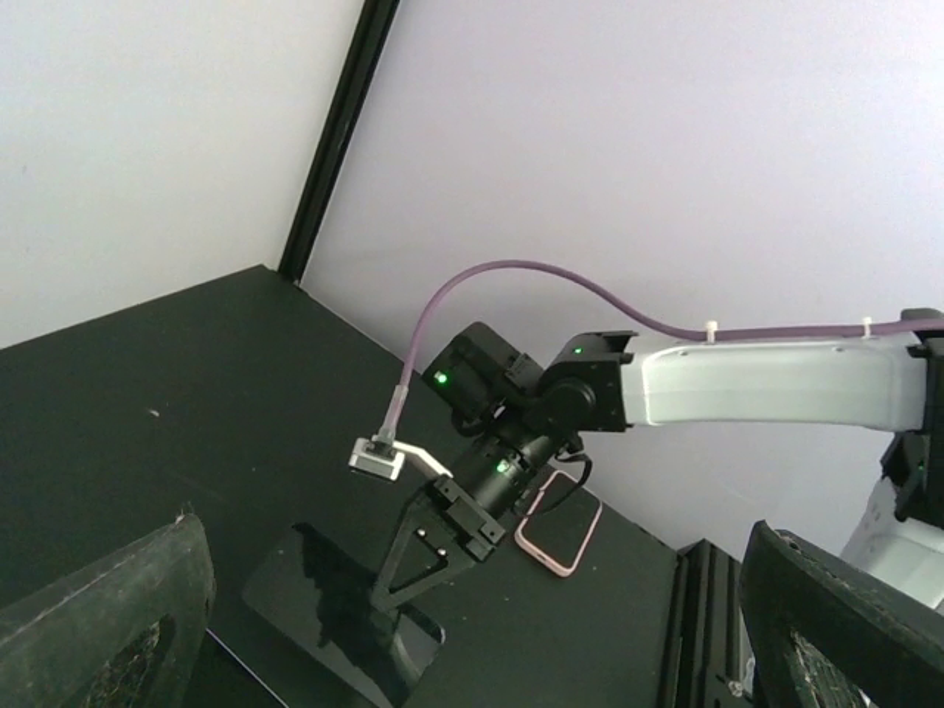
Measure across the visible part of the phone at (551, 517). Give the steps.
True size ≈ 7.9 cm
Endpoints: (531, 506), (588, 539)
Apparent size = √((588 − 531)² + (539 − 506)²) = 66 px
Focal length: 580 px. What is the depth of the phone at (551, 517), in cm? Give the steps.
Depth = focal length × true size ÷ apparent size = 580 × 7.9 ÷ 66 = 69.4 cm
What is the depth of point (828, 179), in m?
0.596
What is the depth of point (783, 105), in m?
0.588
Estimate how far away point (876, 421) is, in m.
0.356
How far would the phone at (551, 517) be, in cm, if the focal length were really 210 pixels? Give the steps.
Depth = focal length × true size ÷ apparent size = 210 × 7.9 ÷ 66 = 25.1 cm
